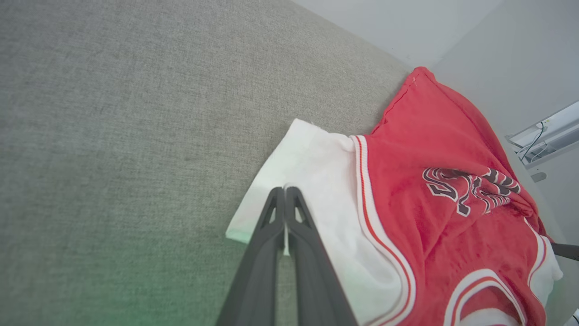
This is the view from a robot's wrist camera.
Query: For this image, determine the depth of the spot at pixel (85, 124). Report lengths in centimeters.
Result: Roughly 10.7 cm.
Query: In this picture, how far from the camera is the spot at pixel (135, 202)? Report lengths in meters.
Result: Around 0.103 m.
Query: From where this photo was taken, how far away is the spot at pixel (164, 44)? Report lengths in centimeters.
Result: I'd say 15.1 cm.
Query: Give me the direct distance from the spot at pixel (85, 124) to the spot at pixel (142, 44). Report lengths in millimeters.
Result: It comes to 70 mm.
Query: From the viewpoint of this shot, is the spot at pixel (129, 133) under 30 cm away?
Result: yes
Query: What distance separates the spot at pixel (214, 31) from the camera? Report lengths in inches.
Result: It's 7.1 in away.
